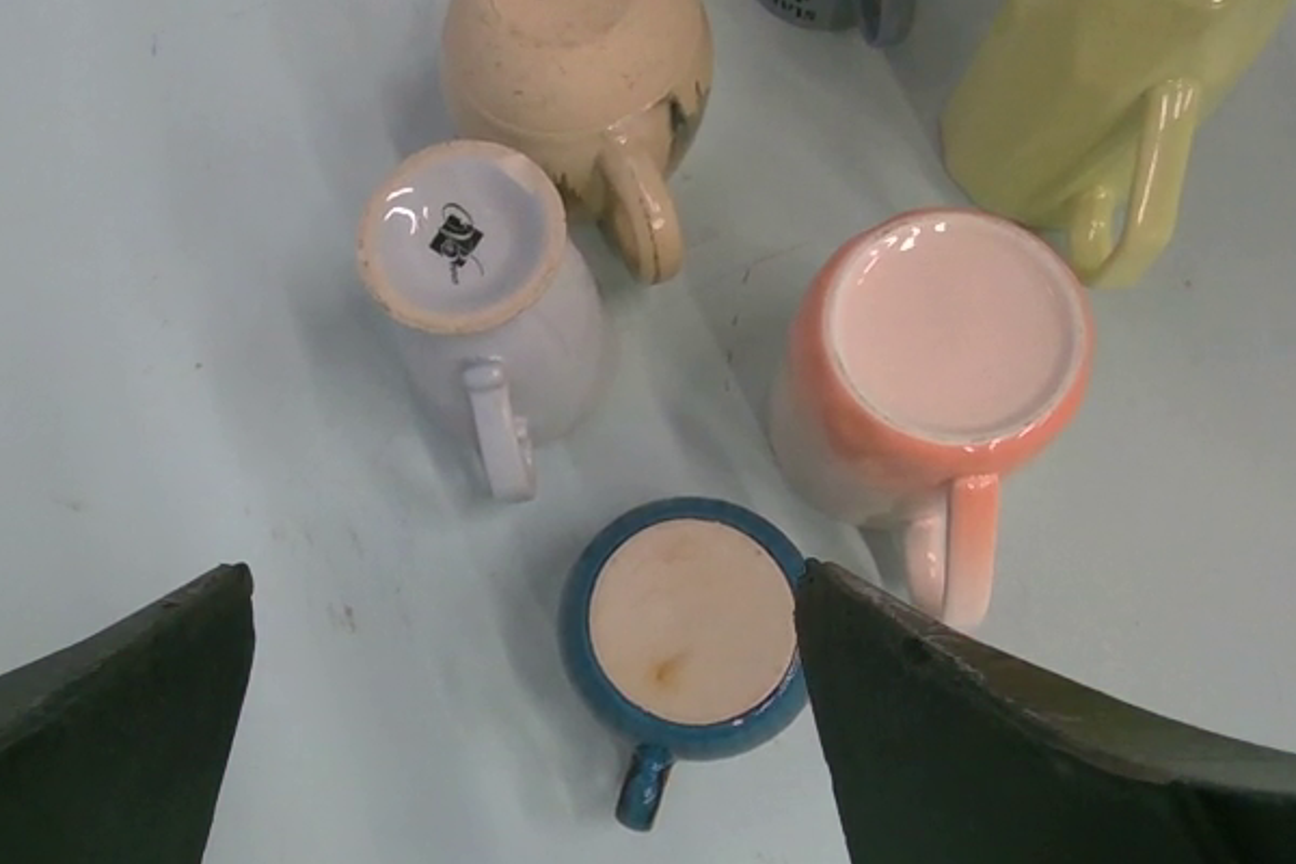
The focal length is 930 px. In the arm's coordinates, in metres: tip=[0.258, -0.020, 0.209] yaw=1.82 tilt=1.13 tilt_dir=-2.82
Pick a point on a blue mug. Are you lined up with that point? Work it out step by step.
Blue mug: pixel (677, 612)
Where the gripper would land if lowered straight down: (599, 647)
Offset right in the picture ≈ 0.023 m
Offset up in the picture ≈ 0.011 m
Picture right, in the arm's axes = (cos(yaw), sin(yaw)) = (cos(1.82), sin(1.82)) = (-0.247, 0.969)
Picture up, in the arm's axes = (-sin(yaw), cos(yaw)) = (-0.969, -0.247)
Move = offset right × picture right + offset up × picture up = 0.023 × (-0.247, 0.969) + 0.011 × (-0.969, -0.247) = (-0.016, 0.020) m
Target = tip + move = (0.258, -0.020) + (-0.016, 0.020) = (0.242, 0.000) m
Length of the move = √((-0.016)² + 0.020²) = 0.026 m
Lined up (within 0.02 m)? 0.026 ≥ 0.02, so no
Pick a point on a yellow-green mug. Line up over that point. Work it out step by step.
Yellow-green mug: pixel (1135, 29)
Where the gripper would land if lowered straight down: (599, 647)
Offset right in the picture ≈ 0.164 m
Offset up in the picture ≈ 0.173 m
Picture right, in the arm's axes = (cos(yaw), sin(yaw)) = (cos(1.82), sin(1.82)) = (-0.247, 0.969)
Picture up, in the arm's axes = (-sin(yaw), cos(yaw)) = (-0.969, -0.247)
Move = offset right × picture right + offset up × picture up = 0.164 × (-0.247, 0.969) + 0.173 × (-0.969, -0.247) = (-0.208, 0.116) m
Target = tip + move = (0.258, -0.020) + (-0.208, 0.116) = (0.050, 0.096) m
Length of the move = √((-0.208)² + 0.116²) = 0.238 m
Already lined up (within 0.02 m)? 0.238 ≥ 0.02, so no
